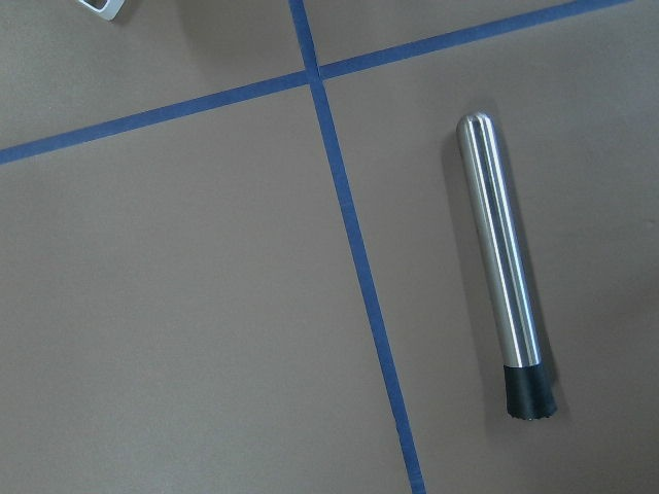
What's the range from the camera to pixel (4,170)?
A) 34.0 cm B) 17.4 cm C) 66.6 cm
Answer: A) 34.0 cm
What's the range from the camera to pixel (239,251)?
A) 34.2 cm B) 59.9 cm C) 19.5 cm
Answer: A) 34.2 cm
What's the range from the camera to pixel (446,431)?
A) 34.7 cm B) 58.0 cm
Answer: A) 34.7 cm
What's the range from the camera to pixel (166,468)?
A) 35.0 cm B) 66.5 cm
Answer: A) 35.0 cm
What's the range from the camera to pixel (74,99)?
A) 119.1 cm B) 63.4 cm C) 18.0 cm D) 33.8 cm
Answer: D) 33.8 cm
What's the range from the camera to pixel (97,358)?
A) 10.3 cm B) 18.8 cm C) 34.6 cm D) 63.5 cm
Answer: C) 34.6 cm
